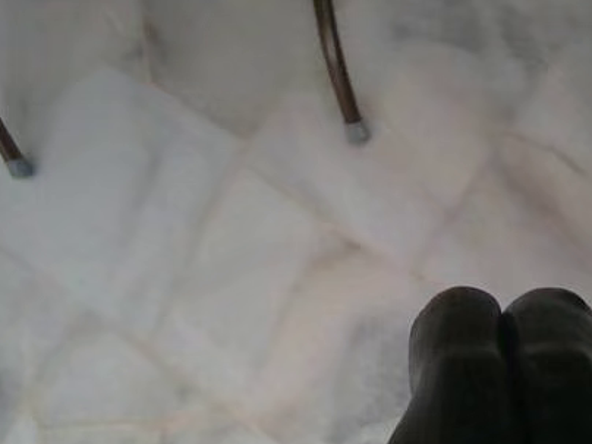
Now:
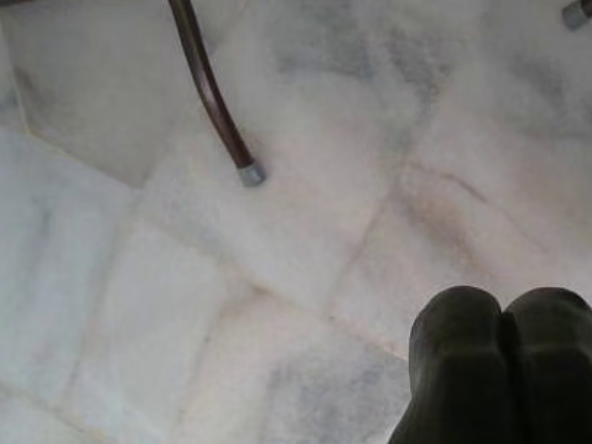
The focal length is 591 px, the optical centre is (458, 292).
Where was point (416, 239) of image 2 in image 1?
[512, 207]
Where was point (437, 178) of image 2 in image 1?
[537, 149]
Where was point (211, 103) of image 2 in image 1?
[333, 60]
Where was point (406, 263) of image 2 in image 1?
[499, 229]
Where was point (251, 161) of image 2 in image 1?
[359, 119]
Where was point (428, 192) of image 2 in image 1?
[527, 162]
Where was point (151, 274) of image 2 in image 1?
[249, 222]
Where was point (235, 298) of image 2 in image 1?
[327, 250]
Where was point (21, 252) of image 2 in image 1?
[128, 192]
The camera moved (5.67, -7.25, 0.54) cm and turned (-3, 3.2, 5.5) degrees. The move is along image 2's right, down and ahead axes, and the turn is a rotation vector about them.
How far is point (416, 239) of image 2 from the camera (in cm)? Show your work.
In image 1: (512, 207)
Lens distortion: small
With the camera's turn undone = (512, 207) rotated by (3, -3.2, -5.5) degrees = (469, 172)
Shift in y = 172 - 239 = -67 px
Pixels from centre = 172 - 292 = -120 px
Depth = (focal length × move down - pixels from centre × move ahead) / shift = (591 × (-7.25) - (-120) × 0.54) / (-67) = (-4284.75 - (-64.8)) / (-67) = -4219.95 / (-67) = 63.0 cm
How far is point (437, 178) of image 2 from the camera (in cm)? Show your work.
In image 1: (537, 149)
Lens distortion: small
With the camera's turn undone = (537, 149) rotated by (3, -3.2, -5.5) degrees = (489, 111)
Shift in y = 111 - 178 = -67 px
Pixels from centre = 111 - 292 = -181 px
Depth = (focal length × move down - pixels from centre × move ahead) / shift = (591 × (-7.25) - (-181) × 0.54) / (-67) = (-4284.75 - (-97.74)) / (-67) = -4187.01 / (-67) = 62.5 cm
